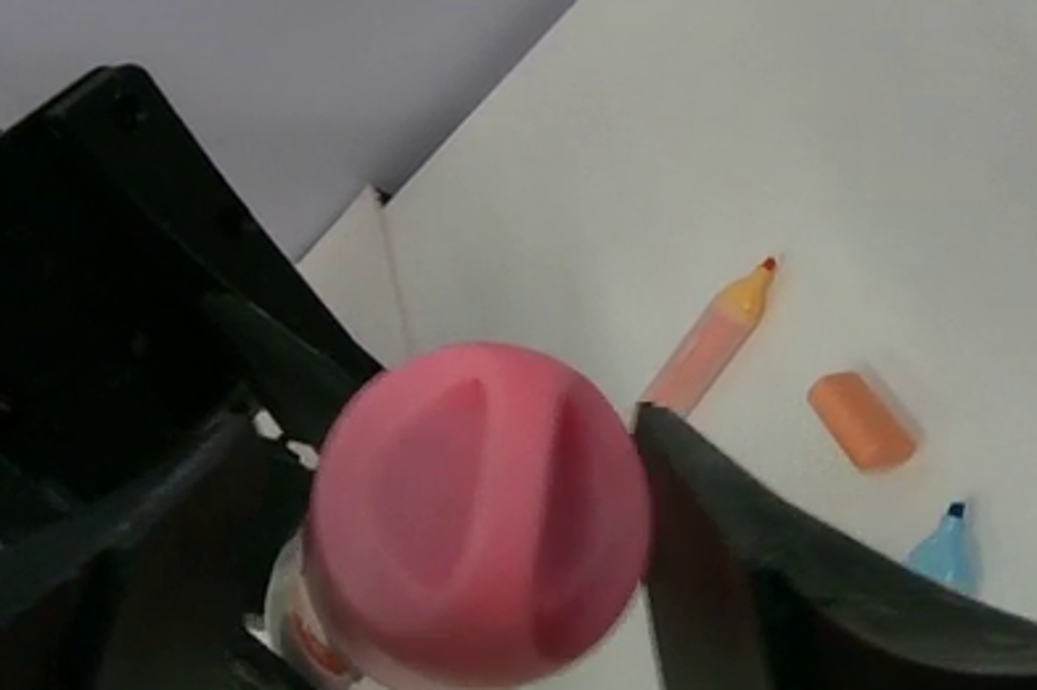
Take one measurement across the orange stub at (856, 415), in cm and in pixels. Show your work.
Physical size ≈ 4.1 cm
Endpoints: (826, 378), (896, 465)
Size in pixels = √((896 − 826)² + (465 − 378)²) = 112 px
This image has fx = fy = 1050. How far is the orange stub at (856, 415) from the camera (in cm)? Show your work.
Depth = focal length × physical size ÷ size in pixels = 1050 × 4.1 ÷ 112 = 38.4 cm
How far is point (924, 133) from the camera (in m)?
0.43
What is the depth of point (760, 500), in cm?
10.4
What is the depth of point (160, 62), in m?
0.66
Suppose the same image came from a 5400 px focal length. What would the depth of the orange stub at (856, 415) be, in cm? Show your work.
Depth = focal length × physical size ÷ size in pixels = 5400 × 4.1 ÷ 112 = 197.7 cm
